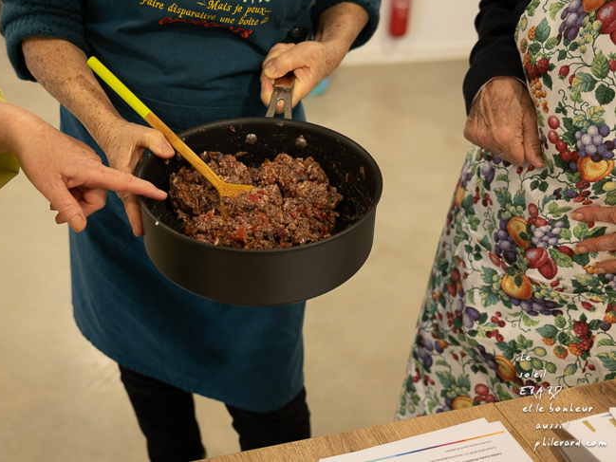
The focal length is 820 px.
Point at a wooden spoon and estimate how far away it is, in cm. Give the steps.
Position in the image: (166, 131)
Endpoints: (88, 61), (236, 195)
Size in the image = sqrt((236 - 88)^2 + (195 - 61)^2) = 200 px
True size ≈ 24.9 cm
Depth = focal length * true size / size in the image = 820 * 24.9 / 200 = 102.1 cm
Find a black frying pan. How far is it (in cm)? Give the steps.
Position in the image: (267, 264)
Endpoints: (145, 243), (381, 190)
Size in the image = sqrt((381 - 145)^2 + (243 - 190)^2) = 242 px
True size ≈ 26.1 cm
Depth = focal length * true size / size in the image = 820 * 26.1 / 242 = 88.4 cm
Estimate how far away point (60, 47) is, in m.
1.140
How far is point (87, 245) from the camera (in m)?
1.317
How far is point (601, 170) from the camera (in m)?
0.961
